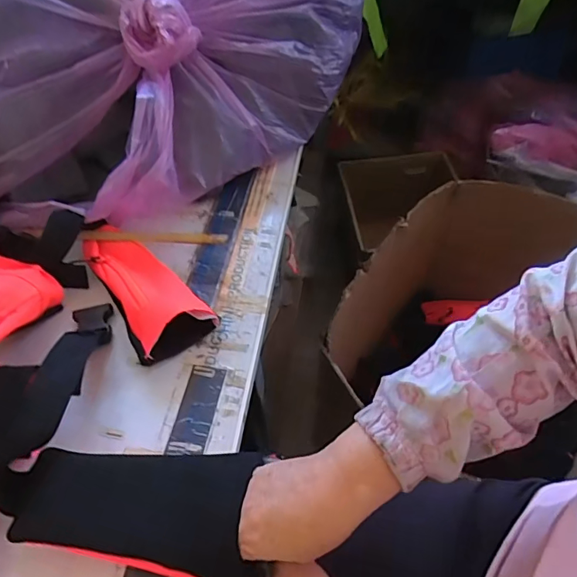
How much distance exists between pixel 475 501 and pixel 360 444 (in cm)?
17.2

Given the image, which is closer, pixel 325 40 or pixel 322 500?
pixel 322 500

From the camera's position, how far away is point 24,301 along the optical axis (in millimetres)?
504

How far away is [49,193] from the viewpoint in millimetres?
654

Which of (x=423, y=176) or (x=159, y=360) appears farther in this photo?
(x=423, y=176)

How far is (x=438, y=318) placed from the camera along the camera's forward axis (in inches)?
49.21

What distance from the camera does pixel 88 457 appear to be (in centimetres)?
43.2

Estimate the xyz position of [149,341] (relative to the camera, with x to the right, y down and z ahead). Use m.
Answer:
(-0.150, 0.057, 0.497)

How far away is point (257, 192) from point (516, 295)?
1.394ft

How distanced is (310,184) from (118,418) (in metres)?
1.10

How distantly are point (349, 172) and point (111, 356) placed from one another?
1084 millimetres

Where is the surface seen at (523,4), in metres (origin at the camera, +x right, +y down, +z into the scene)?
(0.603, -0.733, 1.217)

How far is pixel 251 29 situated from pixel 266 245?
30.6 cm

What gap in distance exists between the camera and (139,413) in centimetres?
49.5

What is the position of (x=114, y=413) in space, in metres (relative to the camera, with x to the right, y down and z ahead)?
(-0.187, 0.134, 0.496)

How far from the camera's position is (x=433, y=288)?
1270 millimetres

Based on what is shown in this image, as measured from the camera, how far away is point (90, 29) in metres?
0.60

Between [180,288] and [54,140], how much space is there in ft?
0.88

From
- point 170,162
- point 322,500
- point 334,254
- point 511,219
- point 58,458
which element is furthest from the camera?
point 334,254

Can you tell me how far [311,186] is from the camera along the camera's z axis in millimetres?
1459

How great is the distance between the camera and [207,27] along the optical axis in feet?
2.00

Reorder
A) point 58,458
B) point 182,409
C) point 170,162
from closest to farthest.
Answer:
point 58,458, point 182,409, point 170,162

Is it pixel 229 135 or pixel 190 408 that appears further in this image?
pixel 229 135
